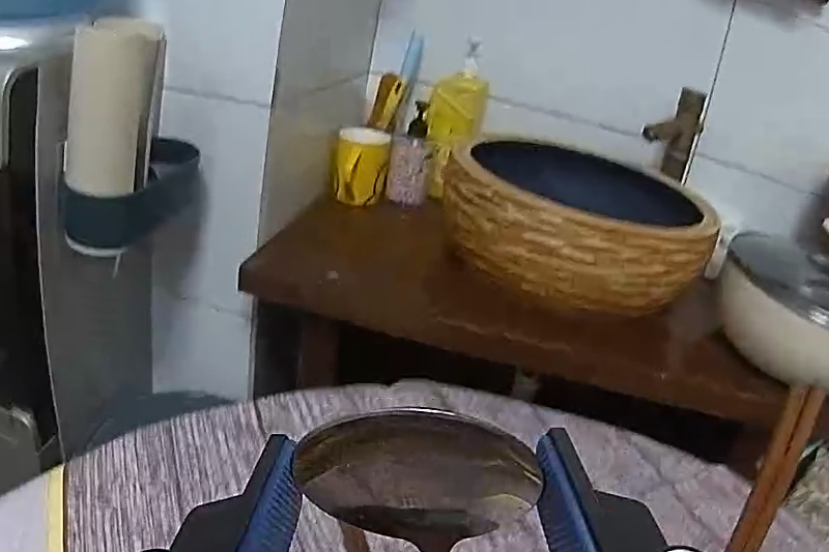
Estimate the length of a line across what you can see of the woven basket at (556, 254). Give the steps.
Actual size ≈ 33.7 cm
Opposite edges: (445, 215), (707, 259)
Apparent size = sqrt((707 - 445)^2 + (259 - 215)^2) = 266 px
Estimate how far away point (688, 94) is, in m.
0.90
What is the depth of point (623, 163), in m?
0.97
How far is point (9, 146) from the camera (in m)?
0.50
